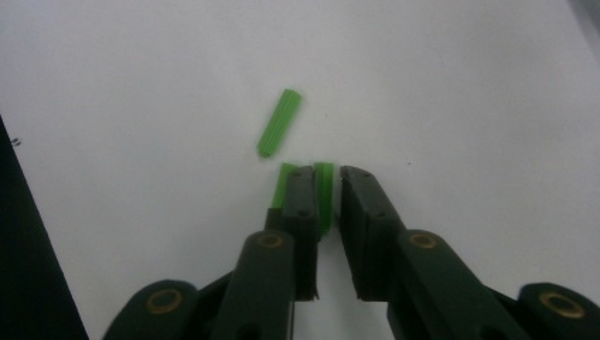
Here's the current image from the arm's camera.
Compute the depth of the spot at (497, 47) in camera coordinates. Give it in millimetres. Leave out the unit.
113

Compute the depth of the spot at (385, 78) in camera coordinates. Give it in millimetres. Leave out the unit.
113

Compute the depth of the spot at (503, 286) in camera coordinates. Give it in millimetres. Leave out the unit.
111

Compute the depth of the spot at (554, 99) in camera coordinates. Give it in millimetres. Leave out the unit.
113

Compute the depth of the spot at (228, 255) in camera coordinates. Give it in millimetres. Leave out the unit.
112

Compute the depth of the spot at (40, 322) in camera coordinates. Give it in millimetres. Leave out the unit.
113

